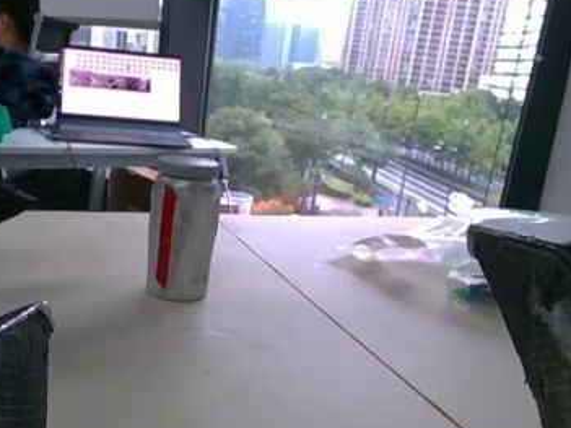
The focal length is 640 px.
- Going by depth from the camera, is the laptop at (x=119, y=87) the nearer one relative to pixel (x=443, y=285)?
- Nope
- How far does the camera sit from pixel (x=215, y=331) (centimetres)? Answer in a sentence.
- The camera is separated from pixel (x=215, y=331) by 44.4 cm.
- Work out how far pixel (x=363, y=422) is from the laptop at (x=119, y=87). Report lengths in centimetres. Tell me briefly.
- Straight-line distance, pixel (x=363, y=422) to the laptop at (x=119, y=87): 130.7 cm.
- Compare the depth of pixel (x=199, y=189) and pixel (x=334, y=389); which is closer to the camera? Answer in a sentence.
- The nearer to the camera, of pixel (x=199, y=189) and pixel (x=334, y=389), is pixel (x=334, y=389).
